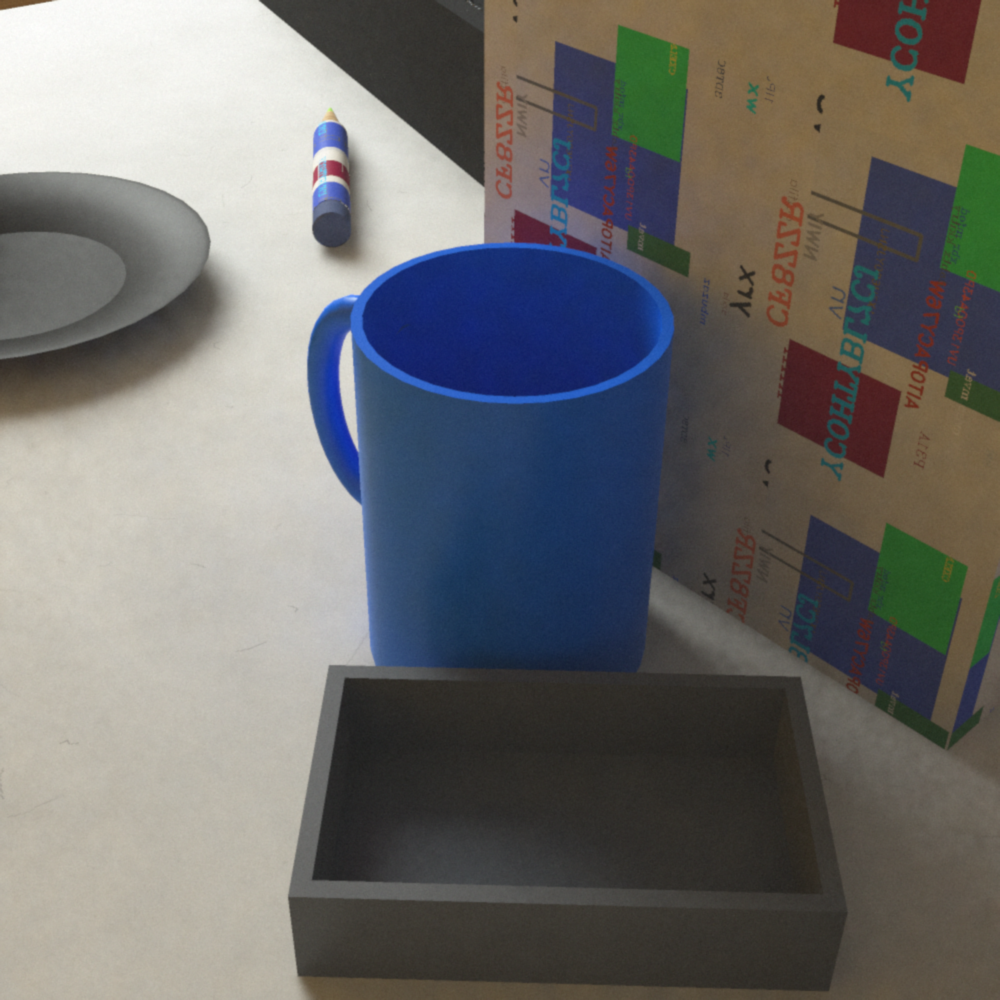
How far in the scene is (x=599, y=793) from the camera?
38.9 centimetres

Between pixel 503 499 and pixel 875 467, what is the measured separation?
0.100m

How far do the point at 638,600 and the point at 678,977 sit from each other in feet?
0.353

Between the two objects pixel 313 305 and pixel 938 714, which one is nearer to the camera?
pixel 938 714

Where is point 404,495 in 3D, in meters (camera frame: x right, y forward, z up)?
(-0.025, 0.374, 0.001)

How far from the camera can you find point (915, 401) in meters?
0.363

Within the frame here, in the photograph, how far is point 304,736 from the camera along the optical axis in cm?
40.9

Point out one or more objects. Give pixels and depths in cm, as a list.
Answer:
- marker [331, 183]: 66.3 cm

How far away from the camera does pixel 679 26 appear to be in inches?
14.59

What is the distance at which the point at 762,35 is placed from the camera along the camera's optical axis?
1.157ft

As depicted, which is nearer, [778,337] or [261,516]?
[778,337]

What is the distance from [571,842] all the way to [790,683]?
0.234 feet

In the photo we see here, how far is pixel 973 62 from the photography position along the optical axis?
31.4 centimetres

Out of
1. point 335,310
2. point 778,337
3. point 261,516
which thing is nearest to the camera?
point 778,337

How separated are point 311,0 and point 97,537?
1.541ft

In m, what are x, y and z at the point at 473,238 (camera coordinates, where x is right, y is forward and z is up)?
(-0.012, 0.658, 0.118)

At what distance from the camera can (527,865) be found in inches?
14.53

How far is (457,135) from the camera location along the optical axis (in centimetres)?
71.3
